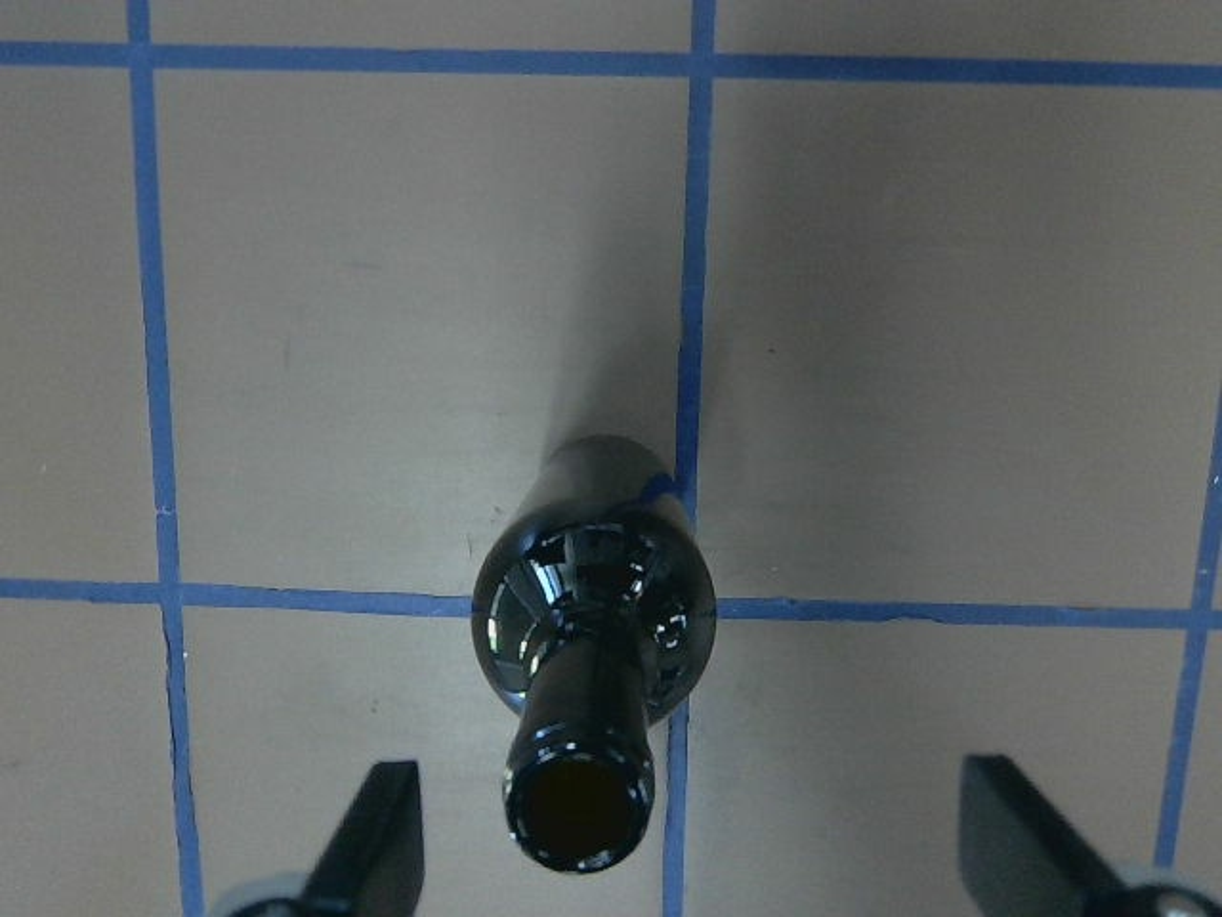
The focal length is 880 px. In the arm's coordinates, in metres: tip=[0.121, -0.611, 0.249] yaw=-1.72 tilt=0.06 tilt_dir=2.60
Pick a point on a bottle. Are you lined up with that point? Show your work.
Bottle: pixel (592, 602)
Going straight down, the gripper lands at: (668, 622)
Gap right in the picture ≈ -0.021 m
Gap up in the picture ≈ 0.009 m
Picture right, in the arm's axes = (cos(yaw), sin(yaw)) = (cos(-1.72), sin(-1.72)) = (-0.149, -0.989)
Picture up, in the arm's axes = (-sin(yaw), cos(yaw)) = (0.989, -0.149)
Move = gap right × picture right + gap up × picture up = -0.021 × (-0.149, -0.989) + 0.009 × (0.989, -0.149) = (0.012, 0.019) m
Target = tip + move = (0.121, -0.611) + (0.012, 0.019) = (0.133, -0.592) m
Length of the move = √(0.012² + 0.019²) = 0.022 m
Lined up (within 0.02 m)? 0.022 ≥ 0.02, so no
